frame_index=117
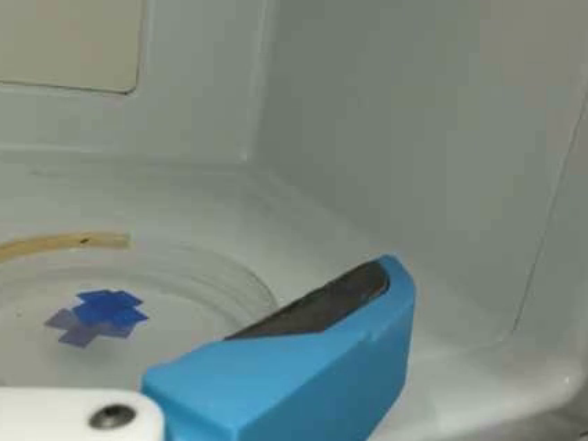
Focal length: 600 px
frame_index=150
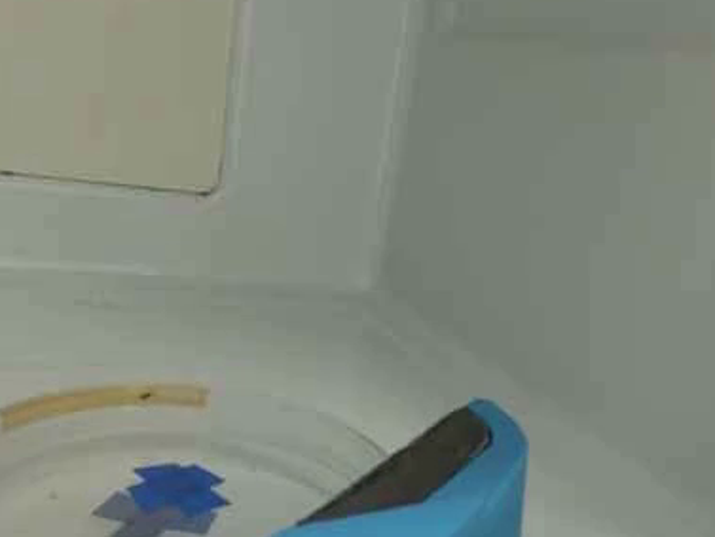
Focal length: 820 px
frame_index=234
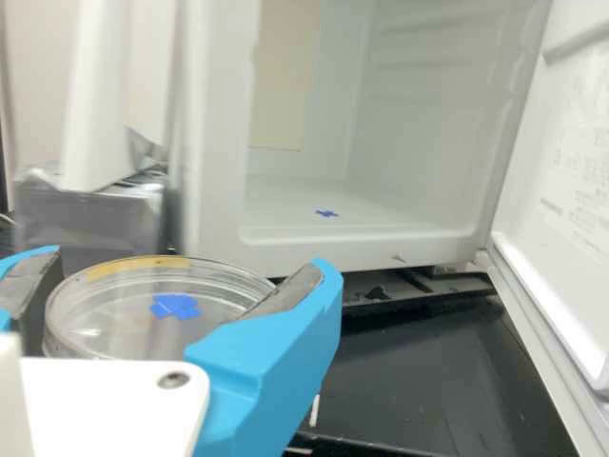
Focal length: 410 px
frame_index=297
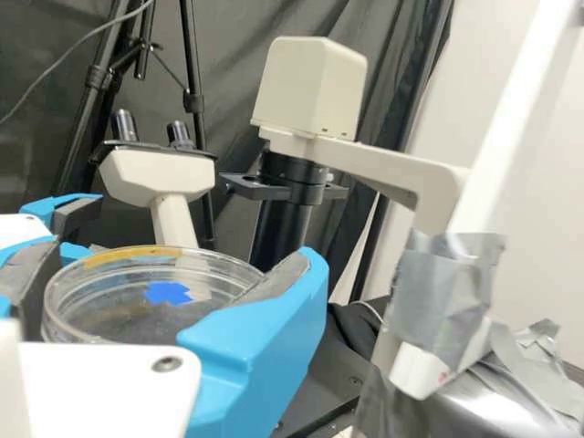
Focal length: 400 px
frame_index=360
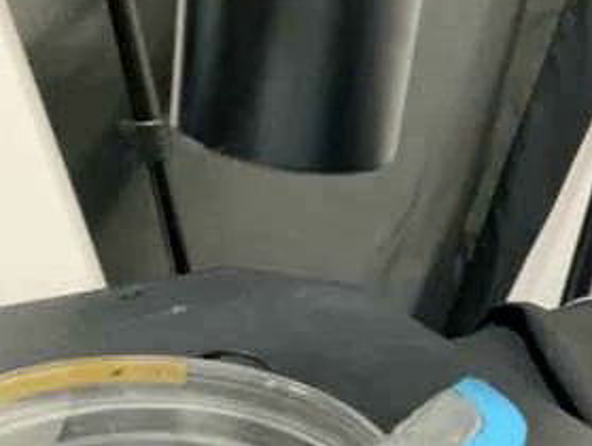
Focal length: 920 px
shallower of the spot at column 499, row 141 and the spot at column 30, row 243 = The spot at column 30, row 243.
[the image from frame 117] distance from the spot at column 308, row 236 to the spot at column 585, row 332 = 0.148 meters.
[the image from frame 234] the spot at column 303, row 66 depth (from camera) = 0.600 meters.
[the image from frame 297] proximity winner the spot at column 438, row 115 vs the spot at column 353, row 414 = The spot at column 353, row 414.
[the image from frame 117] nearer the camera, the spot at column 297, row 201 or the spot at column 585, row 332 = The spot at column 585, row 332.
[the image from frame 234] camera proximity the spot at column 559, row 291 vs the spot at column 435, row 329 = The spot at column 559, row 291.
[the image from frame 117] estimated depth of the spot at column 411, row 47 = 0.287 meters.
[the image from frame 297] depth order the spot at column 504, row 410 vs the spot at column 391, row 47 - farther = The spot at column 391, row 47.
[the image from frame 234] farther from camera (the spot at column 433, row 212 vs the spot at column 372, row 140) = The spot at column 372, row 140.
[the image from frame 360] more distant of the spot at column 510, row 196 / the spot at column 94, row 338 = The spot at column 510, row 196.
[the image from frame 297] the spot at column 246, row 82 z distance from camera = 0.919 meters.
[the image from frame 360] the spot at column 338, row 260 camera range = 1.005 meters.
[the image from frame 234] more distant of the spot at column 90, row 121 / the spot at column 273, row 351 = The spot at column 90, row 121.
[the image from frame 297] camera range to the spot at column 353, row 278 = 1.232 meters.
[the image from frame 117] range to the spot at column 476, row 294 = 0.251 meters.
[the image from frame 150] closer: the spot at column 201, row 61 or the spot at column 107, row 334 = The spot at column 107, row 334.
